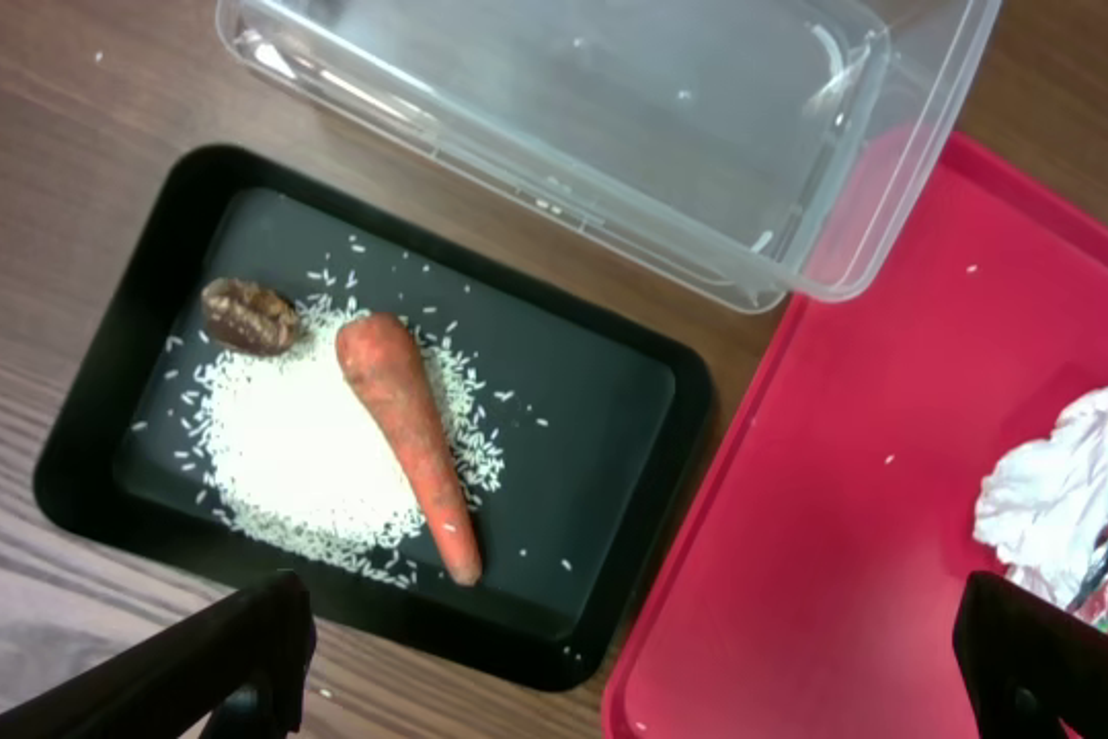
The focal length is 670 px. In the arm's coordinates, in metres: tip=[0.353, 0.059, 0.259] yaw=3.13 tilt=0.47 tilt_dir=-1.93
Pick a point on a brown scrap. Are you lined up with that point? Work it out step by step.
Brown scrap: at (249, 315)
Where the gripper would land: (552, 427)
Gap right in the picture ≈ -0.140 m
Gap up in the picture ≈ 0.056 m
Picture right, in the arm's axes = (cos(yaw), sin(yaw)) = (cos(3.13), sin(3.13)) = (-1.000, 0.012)
Picture up, in the arm's axes = (-sin(yaw), cos(yaw)) = (-0.012, -1.000)
Move = gap right × picture right + gap up × picture up = -0.140 × (-1.000, 0.012) + 0.056 × (-0.012, -1.000) = (0.139, -0.058) m
New position = tip + move = (0.353, 0.059) + (0.139, -0.058) = (0.492, 0.001) m
Distance to move = √(0.139² + (-0.058)²) = 0.151 m
Lined up (within 0.02 m)? 0.151 ≥ 0.02, so no
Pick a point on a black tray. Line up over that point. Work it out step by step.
Black tray: at (103, 411)
Where the gripper would land: (552, 427)
Gap right in the picture ≈ -0.205 m
Gap up in the picture ≈ 0.012 m
Picture right, in the arm's axes = (cos(yaw), sin(yaw)) = (cos(3.13), sin(3.13)) = (-1.000, 0.012)
Picture up, in the arm's axes = (-sin(yaw), cos(yaw)) = (-0.012, -1.000)
Move = gap right × picture right + gap up × picture up = -0.205 × (-1.000, 0.012) + 0.012 × (-0.012, -1.000) = (0.205, -0.014) m
New position = tip + move = (0.353, 0.059) + (0.205, -0.014) = (0.558, 0.045) m
Distance to move = √(0.205² + (-0.014)²) = 0.205 m
Lined up to begin with (within 0.02 m)? 0.205 ≥ 0.02, so no
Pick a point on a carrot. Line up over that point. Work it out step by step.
Carrot: at (411, 444)
Where the gripper would land: (552, 427)
Gap right in the picture ≈ -0.068 m
Gap up in the picture ≈ -0.005 m
Picture right, in the arm's axes = (cos(yaw), sin(yaw)) = (cos(3.13), sin(3.13)) = (-1.000, 0.012)
Picture up, in the arm's axes = (-sin(yaw), cos(yaw)) = (-0.012, -1.000)
Move = gap right × picture right + gap up × picture up = -0.068 × (-1.000, 0.012) + (-0.005) × (-0.012, -1.000) = (0.068, 0.004) m
New position = tip + move = (0.353, 0.059) + (0.068, 0.004) = (0.421, 0.063) m
Distance to move = √(0.068² + 0.004²) = 0.068 m
Lined up to begin with (within 0.02 m)? 0.068 ≥ 0.02, so no
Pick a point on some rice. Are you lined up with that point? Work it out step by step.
Rice: at (288, 462)
Where the gripper would land: (552, 427)
Gap right in the picture ≈ -0.133 m
Gap up in the picture ≈ -0.017 m
Picture right, in the arm's axes = (cos(yaw), sin(yaw)) = (cos(3.13), sin(3.13)) = (-1.000, 0.012)
Picture up, in the arm's axes = (-sin(yaw), cos(yaw)) = (-0.012, -1.000)
Move = gap right × picture right + gap up × picture up = -0.133 × (-1.000, 0.012) + (-0.017) × (-0.012, -1.000) = (0.133, 0.015) m
New position = tip + move = (0.353, 0.059) + (0.133, 0.015) = (0.486, 0.074) m
Distance to move = √(0.133² + 0.015²) = 0.134 m
Lined up (within 0.02 m)? 0.134 ≥ 0.02, so no
